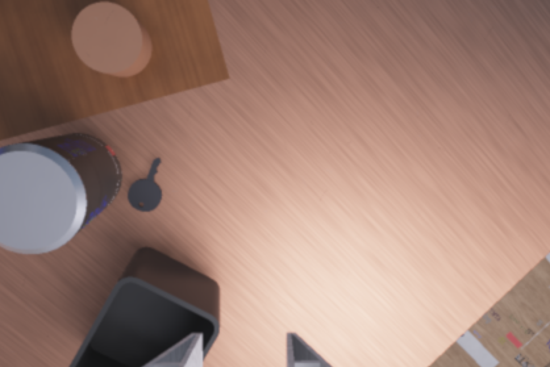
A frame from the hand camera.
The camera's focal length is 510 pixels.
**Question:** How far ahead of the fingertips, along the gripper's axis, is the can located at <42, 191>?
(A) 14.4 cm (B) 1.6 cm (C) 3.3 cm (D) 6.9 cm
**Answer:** A

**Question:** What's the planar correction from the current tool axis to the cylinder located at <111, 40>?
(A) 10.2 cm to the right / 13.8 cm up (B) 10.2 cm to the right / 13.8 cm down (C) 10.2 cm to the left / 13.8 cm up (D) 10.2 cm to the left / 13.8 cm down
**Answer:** C

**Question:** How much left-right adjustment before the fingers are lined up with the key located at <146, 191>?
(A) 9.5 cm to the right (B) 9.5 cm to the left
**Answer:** B

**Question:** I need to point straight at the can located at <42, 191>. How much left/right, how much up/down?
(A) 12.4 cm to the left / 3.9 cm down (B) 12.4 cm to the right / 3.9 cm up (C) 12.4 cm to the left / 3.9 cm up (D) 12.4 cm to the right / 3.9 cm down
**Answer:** C

